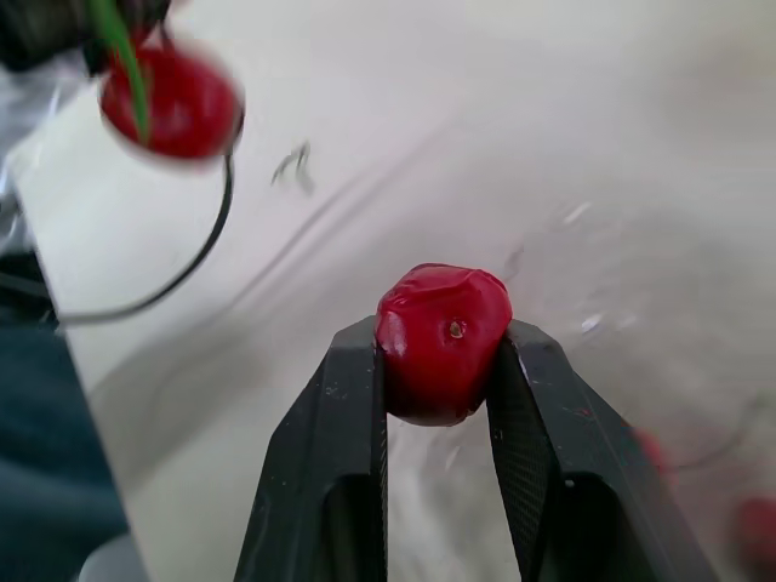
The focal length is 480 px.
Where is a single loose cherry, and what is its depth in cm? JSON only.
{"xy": [443, 341], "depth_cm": 7.7}
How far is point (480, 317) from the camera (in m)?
0.08
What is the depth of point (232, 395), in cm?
27.6
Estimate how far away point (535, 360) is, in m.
0.07
